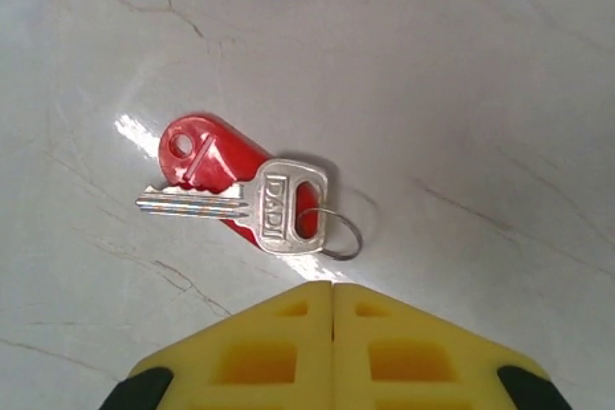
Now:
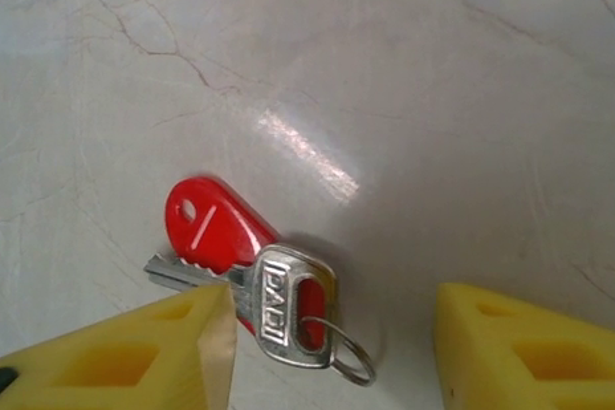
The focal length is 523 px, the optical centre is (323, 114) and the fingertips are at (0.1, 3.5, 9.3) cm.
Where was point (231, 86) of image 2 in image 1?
[226, 37]
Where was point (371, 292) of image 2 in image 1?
[352, 187]
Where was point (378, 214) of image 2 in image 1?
[356, 128]
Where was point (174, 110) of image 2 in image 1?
[166, 59]
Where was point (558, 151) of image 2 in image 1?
[484, 71]
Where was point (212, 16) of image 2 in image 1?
out of view
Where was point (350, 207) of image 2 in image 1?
[333, 125]
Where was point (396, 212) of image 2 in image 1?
[371, 125]
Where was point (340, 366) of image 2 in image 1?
[326, 252]
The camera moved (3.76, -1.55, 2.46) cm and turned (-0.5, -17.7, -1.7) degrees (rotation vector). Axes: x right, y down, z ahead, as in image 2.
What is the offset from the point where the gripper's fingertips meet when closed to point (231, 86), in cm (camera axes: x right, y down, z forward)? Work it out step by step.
In image 1: (226, 37)
Lens distortion: small
Corrected for the turn = (226, 37) rotated by (0.5, 17.7, 1.7) degrees = (391, 33)
Parallax in x = 391 - 231 = 160 px
Pixels from centre = 391 - 323 = 68 px
Depth = (focal length × move right - pixels from centre × move ahead) / parallax = (523 × 3.76 - 68 × 2.46) / 160 = (1966.48 - 167.28) / 160 = 1799.2 / 160 = 11.2 cm
Right of the camera = (x - centre x) × depth / focal length = (231 - 323) × 11.2 / 523 = -2.0 cm
Down from the camera = (y - centre y) × depth / focal length = (86 - 114) × 11.2 / 523 = -0.6 cm
Offset = (right, down, depth) - fingertips = (-2.0, -0.6, 11.2) - (0.1, 3.5, 9.3) = (-2.1, -4.1, 1.9) cm
Between the fingers? no
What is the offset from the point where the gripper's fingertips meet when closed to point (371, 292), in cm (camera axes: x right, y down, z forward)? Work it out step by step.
In image 1: (352, 187)
Lens distortion: small
Corrected for the turn = (352, 187) rotated by (0.5, 17.7, 1.7) degrees = (520, 191)
Parallax in x = 520 - 371 = 149 px
Pixels from centre = 520 - 323 = 197 px
Depth = (focal length × move right - pixels from centre × move ahead) / parallax = (523 × 3.76 - 197 × 2.46) / 149 = (1966.48 - 484.62) / 149 = 1481.86 / 149 = 9.9 cm
Right of the camera = (x - centre x) × depth / focal length = (371 - 323) × 9.9 / 523 = 0.9 cm
Down from the camera = (y - centre y) × depth / focal length = (292 - 114) × 9.9 / 523 = 3.4 cm
Offset = (right, down, depth) - fingertips = (0.9, 3.4, 9.9) - (0.1, 3.5, 9.3) = (0.8, -0.1, 0.6) cm
Between the fingers? maybe
